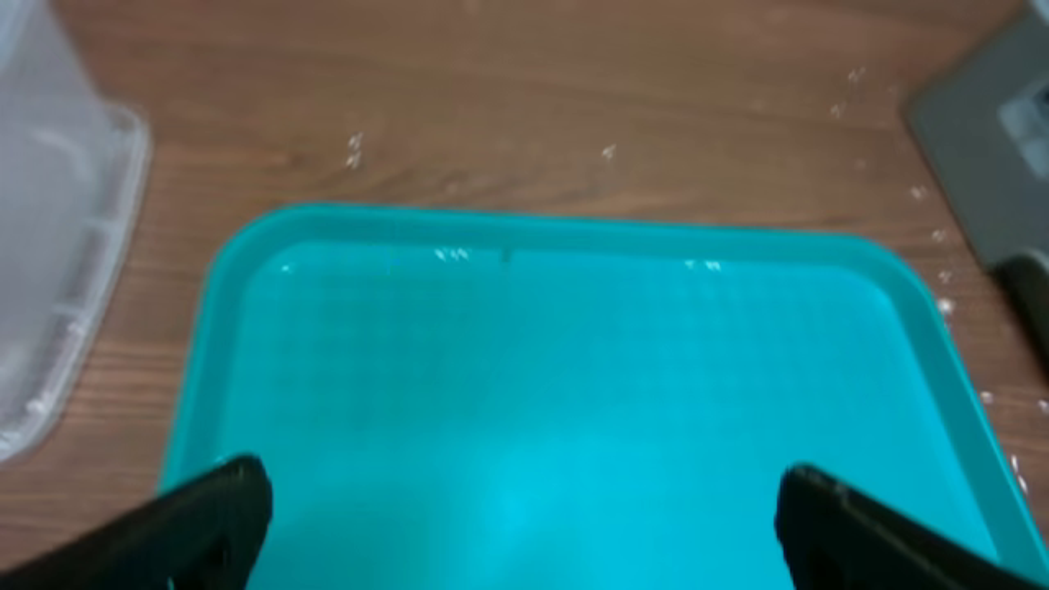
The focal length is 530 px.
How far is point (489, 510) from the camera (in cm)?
23.8
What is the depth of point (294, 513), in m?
0.223
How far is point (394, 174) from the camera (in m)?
0.315
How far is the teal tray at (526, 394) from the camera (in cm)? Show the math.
Physical span ≈ 40.9 cm
Edges: (182, 397), (976, 397)
Apparent span = 976 - 182 = 794 px
Distance from the camera = focal length · physical span / apparent span = 530 · 40.9 / 794 = 27.3 cm
